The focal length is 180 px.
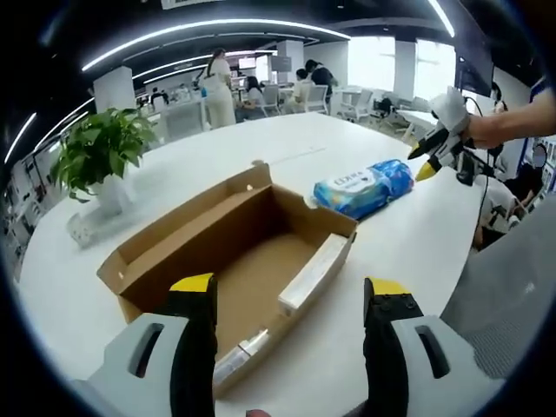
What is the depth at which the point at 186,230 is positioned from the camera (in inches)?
12.78

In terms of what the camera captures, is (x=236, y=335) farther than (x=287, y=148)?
No

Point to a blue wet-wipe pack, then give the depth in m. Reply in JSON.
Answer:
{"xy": [365, 187], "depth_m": 0.328}

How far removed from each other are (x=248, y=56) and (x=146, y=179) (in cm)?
345.3

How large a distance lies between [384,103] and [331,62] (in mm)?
2717

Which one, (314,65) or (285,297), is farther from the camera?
(314,65)

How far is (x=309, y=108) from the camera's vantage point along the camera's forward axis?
299.0 centimetres

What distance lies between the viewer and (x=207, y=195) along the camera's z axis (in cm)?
37.3

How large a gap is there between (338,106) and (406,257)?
3.92 metres

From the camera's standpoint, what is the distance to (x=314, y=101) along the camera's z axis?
295.7 cm

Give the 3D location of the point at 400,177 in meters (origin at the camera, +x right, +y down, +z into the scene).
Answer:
(0.280, -0.059, 0.389)

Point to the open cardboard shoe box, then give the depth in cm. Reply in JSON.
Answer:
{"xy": [234, 261], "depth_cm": 28.3}

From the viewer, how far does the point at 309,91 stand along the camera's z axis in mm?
2766

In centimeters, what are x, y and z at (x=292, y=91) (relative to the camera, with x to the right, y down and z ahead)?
(12.0, -207.4, 304.4)

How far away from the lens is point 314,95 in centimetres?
287.4

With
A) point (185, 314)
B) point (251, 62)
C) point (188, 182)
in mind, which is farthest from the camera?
point (251, 62)

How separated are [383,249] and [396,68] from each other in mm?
5518

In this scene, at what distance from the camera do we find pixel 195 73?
469.3 cm

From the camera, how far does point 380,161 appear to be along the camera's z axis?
0.57 meters
